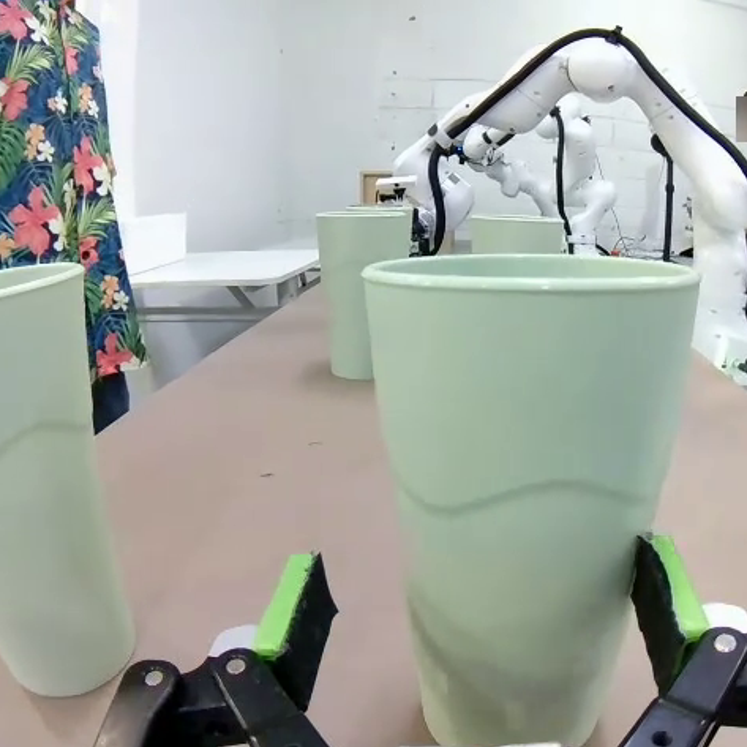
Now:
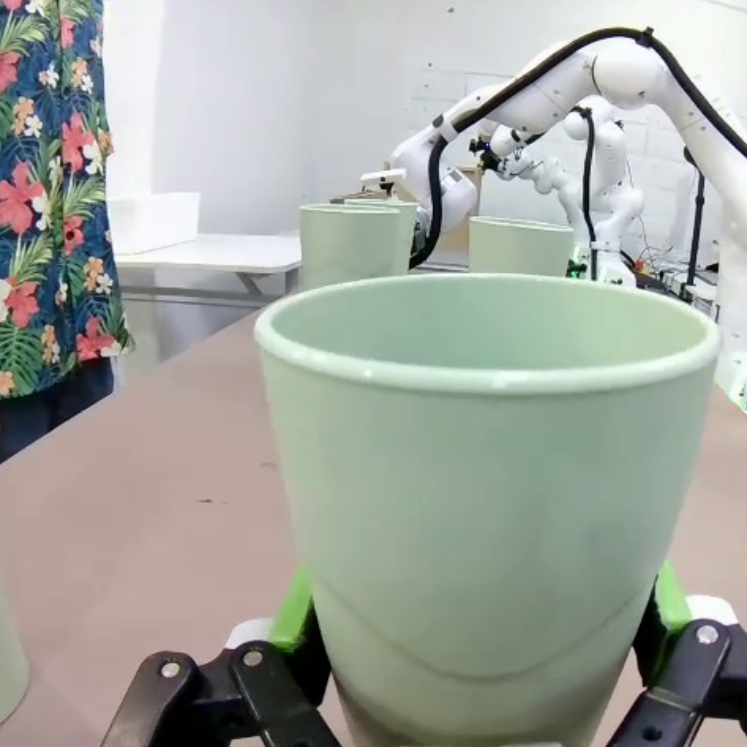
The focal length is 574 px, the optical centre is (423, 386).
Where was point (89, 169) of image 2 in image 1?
[100, 191]
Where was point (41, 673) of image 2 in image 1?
[154, 626]
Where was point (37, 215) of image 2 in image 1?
[54, 237]
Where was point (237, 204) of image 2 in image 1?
[218, 222]
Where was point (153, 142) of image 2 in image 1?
[135, 166]
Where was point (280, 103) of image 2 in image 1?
[252, 120]
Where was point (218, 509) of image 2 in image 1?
[283, 480]
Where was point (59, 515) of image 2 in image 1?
[134, 499]
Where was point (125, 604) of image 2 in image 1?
[219, 561]
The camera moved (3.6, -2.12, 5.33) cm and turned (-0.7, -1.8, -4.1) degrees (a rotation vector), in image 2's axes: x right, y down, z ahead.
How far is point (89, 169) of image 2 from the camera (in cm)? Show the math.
Match in image 1: (100, 191)
Lens distortion: too large to triangulate
Depth: about 64.5 cm
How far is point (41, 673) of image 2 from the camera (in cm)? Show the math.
Match in image 1: (154, 626)
Lens distortion: too large to triangulate
Depth: about 18.2 cm
